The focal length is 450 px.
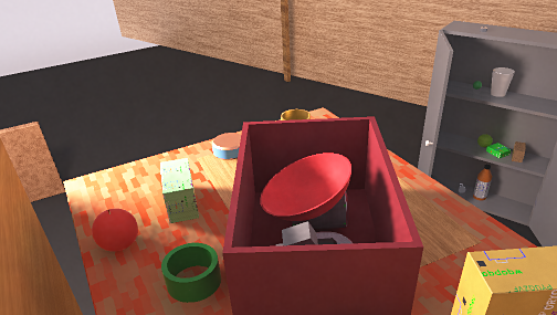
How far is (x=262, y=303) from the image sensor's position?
24.52 inches

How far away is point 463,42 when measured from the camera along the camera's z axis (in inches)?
86.61

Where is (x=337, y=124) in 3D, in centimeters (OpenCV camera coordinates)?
(11.7, -6.3, 88.9)

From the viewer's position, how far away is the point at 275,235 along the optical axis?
0.849 meters

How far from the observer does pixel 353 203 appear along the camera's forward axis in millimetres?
924

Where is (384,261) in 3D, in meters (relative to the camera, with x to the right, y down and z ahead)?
(0.139, 0.138, 0.579)

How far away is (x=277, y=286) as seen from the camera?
0.605 m

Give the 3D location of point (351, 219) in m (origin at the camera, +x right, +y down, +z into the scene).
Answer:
(0.146, 0.125, 0.881)

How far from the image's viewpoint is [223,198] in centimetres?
96.9

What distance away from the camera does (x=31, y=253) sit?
84.7 cm

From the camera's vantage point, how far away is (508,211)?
2.285m

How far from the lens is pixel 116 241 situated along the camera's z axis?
2.624 feet
